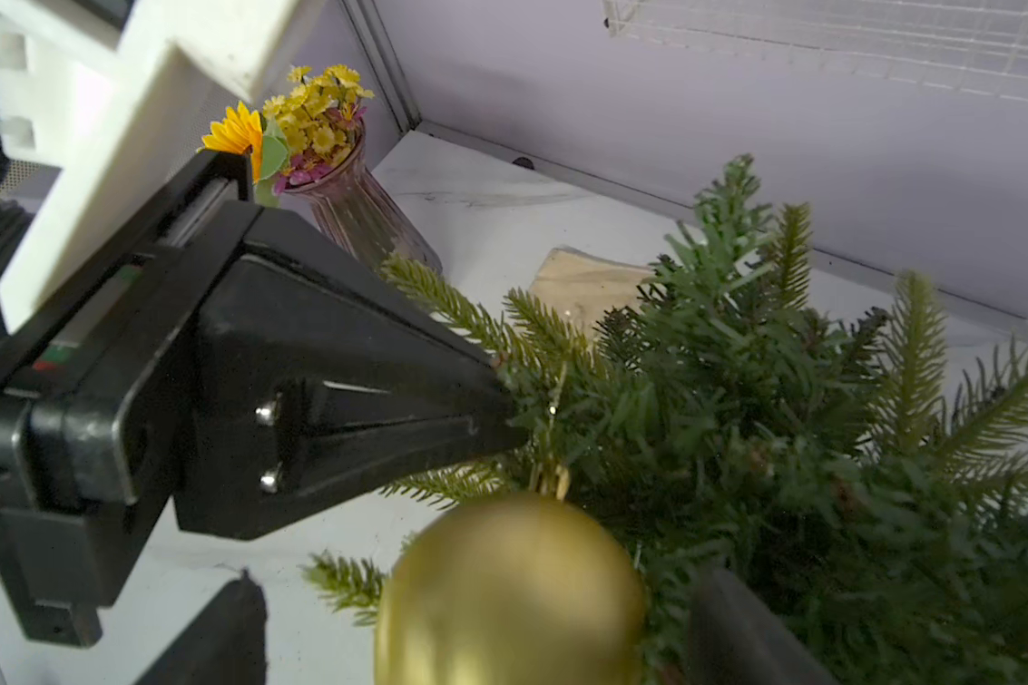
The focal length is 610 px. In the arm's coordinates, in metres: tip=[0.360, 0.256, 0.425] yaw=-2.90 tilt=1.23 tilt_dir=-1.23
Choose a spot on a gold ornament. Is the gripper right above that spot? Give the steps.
Gold ornament: at (506, 660)
Going straight down, the gripper lands at: (494, 632)
Offset right in the picture ≈ 0.001 m
Offset up in the picture ≈ -0.003 m
Picture right, in the arm's axes = (cos(yaw), sin(yaw)) = (cos(-2.90), sin(-2.90)) = (-0.971, -0.239)
Picture up, in the arm's axes = (-sin(yaw), cos(yaw)) = (0.239, -0.971)
Move = offset right × picture right + offset up × picture up = 0.001 × (-0.971, -0.239) + (-0.003) × (0.239, -0.971) = (-0.002, 0.003) m
New position = tip + move = (0.360, 0.256) + (-0.002, 0.003) = (0.358, 0.259) m
Distance to move = √((-0.002)² + 0.003²) = 0.004 m
Lined up (within 0.02 m)? 0.004 < 0.02, so yes
